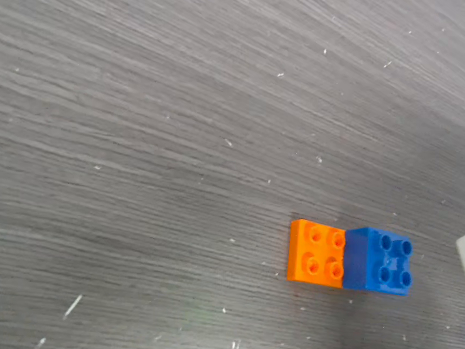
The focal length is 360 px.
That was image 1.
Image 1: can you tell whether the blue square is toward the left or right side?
right
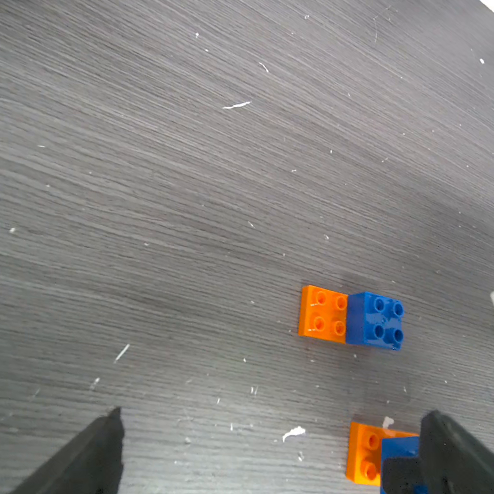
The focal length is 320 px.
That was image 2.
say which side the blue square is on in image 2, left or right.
right
